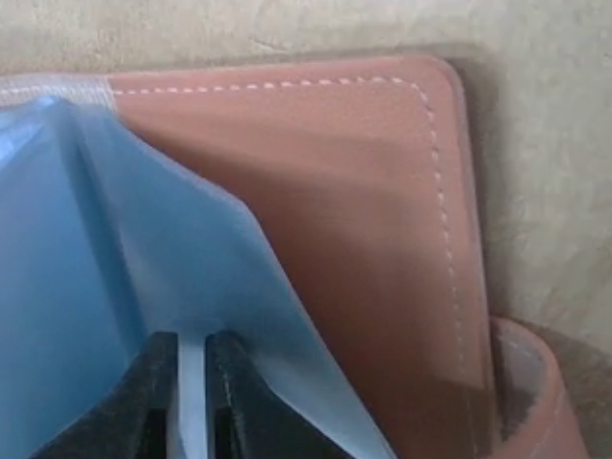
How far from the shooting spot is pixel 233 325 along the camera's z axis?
142mm

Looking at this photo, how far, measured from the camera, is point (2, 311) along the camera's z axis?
128 millimetres

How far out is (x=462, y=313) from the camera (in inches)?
4.69

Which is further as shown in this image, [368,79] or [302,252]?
[302,252]

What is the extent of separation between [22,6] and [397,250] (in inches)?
3.20

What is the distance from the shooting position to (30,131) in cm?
13.7

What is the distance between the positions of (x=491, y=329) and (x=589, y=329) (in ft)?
0.05

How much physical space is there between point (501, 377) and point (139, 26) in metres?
0.08

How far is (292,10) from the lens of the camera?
0.11 m

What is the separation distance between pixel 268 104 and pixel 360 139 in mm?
15

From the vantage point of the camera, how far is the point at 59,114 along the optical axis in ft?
0.45

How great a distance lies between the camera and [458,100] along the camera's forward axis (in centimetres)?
10.2

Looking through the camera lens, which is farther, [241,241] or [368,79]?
[241,241]

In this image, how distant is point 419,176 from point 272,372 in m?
0.05

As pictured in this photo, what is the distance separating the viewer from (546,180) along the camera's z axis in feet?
0.34

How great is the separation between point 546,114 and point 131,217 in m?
0.08

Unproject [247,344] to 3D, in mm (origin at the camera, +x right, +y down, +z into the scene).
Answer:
(-11, 21, 142)

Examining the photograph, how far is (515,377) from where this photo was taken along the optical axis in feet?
0.40

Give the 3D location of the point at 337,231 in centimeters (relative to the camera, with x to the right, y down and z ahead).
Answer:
(0.5, 0.0, 12.3)

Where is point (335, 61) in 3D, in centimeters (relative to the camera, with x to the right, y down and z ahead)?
(0.4, -2.3, 10.9)
